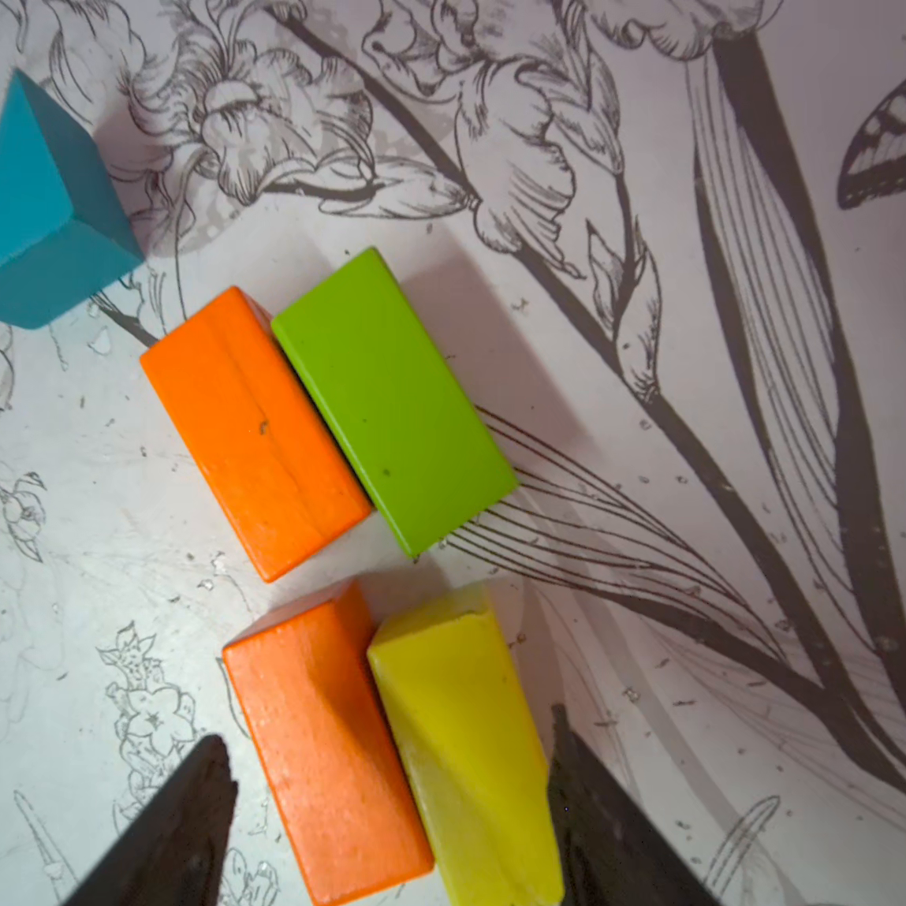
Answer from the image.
Which direction, right or left, in the camera's frame, would you tell someone to slide the gripper so it sits level with the teal triangle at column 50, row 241 side to side?
left

To push the teal triangle away from the yellow block at column 438, row 655, should I put my hand on the right or left side of the teal triangle, as seen from the camera?
right

If the robot grabbed the orange block at column 292, row 497 when it meant to grab the yellow block at column 438, row 655, did it err to the left or right?
left

Counting pixel columns from the left edge, does the orange block at column 292, row 497 come after the middle column?
no

